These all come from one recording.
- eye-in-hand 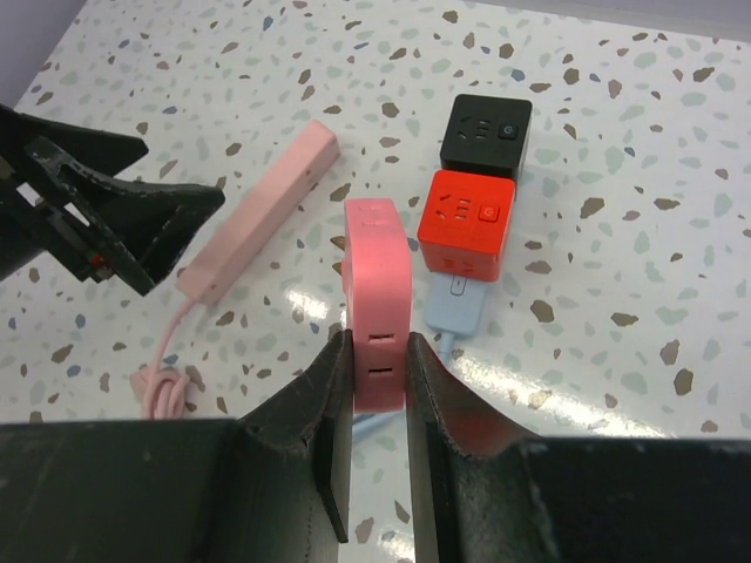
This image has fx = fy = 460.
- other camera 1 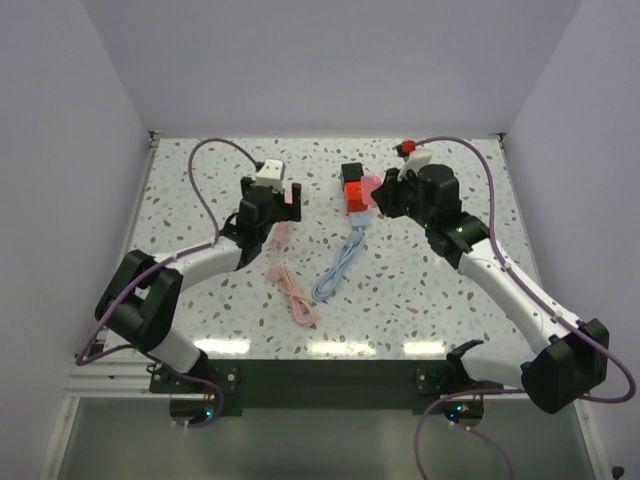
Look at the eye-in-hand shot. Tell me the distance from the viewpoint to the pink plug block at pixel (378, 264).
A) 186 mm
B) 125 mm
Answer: B) 125 mm
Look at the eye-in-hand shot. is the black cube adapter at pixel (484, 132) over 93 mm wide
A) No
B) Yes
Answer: A) No
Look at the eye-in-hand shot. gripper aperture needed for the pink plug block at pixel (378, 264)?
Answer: 17 mm
